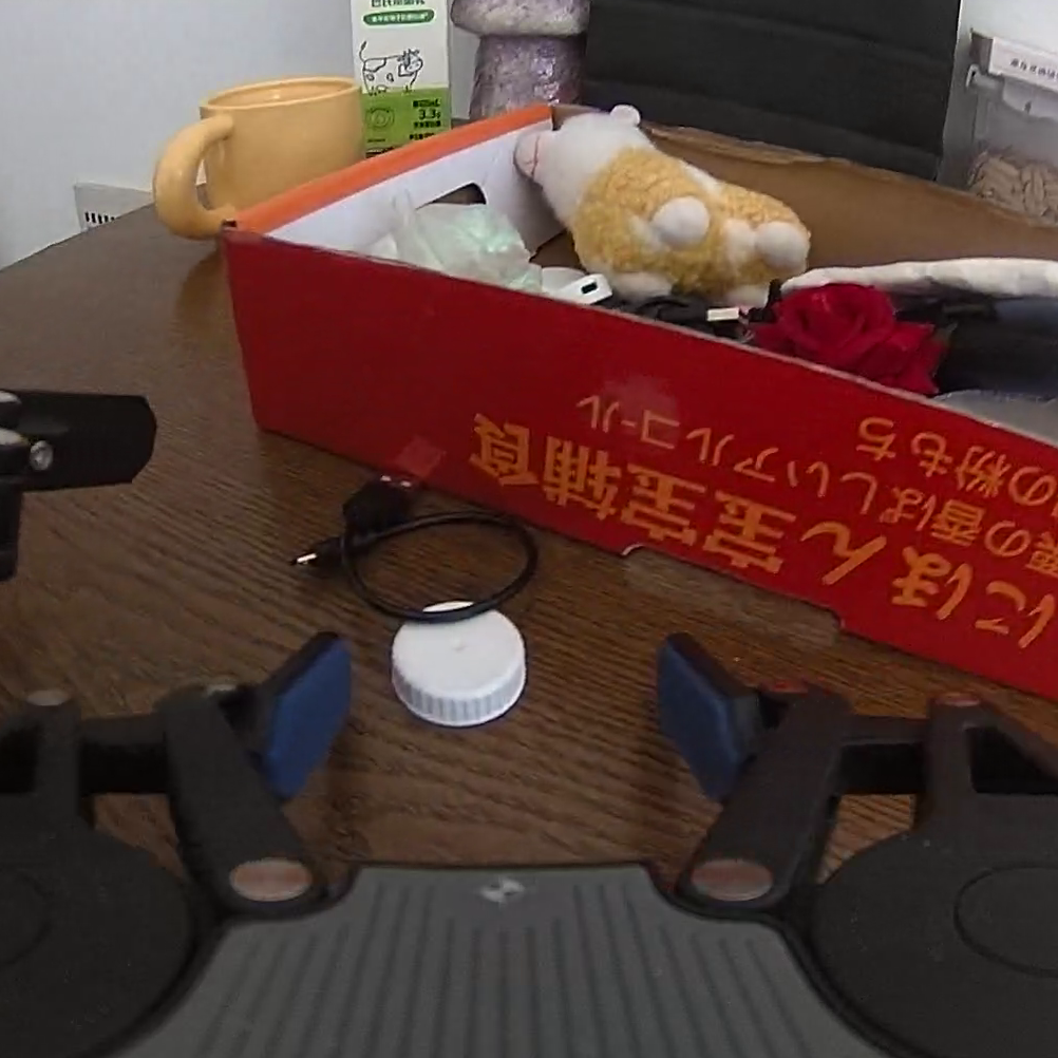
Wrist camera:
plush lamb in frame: yes
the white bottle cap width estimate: 2.9 centimeters
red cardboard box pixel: <715, 463>
